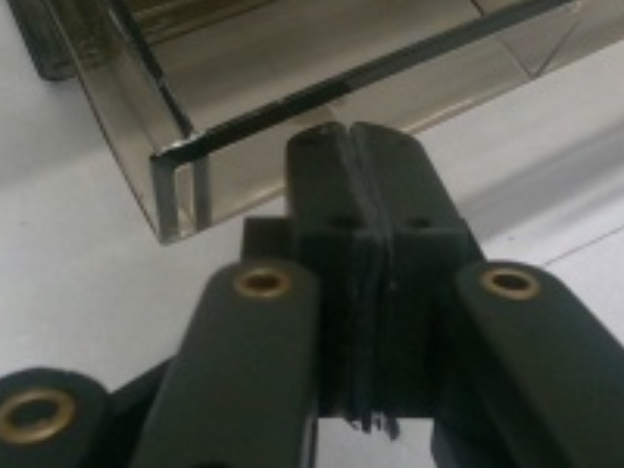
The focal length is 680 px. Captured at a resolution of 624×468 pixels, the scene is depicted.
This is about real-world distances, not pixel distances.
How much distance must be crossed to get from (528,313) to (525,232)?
3.41 inches

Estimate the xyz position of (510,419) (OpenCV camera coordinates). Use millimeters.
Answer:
(19, 18, 66)

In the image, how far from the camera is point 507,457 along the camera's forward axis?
2.73 inches

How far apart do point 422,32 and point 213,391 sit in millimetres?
138

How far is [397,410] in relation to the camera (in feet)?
0.29

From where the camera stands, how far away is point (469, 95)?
0.396 feet

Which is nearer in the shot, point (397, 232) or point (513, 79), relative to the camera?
point (397, 232)

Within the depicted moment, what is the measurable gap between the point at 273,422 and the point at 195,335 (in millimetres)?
16

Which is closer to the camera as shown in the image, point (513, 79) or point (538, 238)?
point (513, 79)

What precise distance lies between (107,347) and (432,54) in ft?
0.28

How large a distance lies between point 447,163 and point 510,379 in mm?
103

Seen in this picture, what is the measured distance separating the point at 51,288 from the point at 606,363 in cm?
10.9

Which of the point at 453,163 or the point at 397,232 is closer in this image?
the point at 397,232

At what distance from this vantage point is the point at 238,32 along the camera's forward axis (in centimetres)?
17.2

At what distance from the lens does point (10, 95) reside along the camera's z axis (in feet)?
0.52

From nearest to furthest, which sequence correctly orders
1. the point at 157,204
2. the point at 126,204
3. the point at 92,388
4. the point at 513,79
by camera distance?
the point at 92,388 → the point at 157,204 → the point at 513,79 → the point at 126,204

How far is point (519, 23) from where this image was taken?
0.10m

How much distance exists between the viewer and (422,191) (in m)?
0.09

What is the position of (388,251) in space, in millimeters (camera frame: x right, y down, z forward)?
(9, 2, 83)

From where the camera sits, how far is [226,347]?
7.0 centimetres

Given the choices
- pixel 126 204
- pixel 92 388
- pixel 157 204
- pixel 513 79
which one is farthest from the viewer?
pixel 126 204

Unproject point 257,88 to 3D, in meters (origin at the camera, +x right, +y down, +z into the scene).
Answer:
(-0.013, -0.035, 0.165)

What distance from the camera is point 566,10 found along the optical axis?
0.10 meters
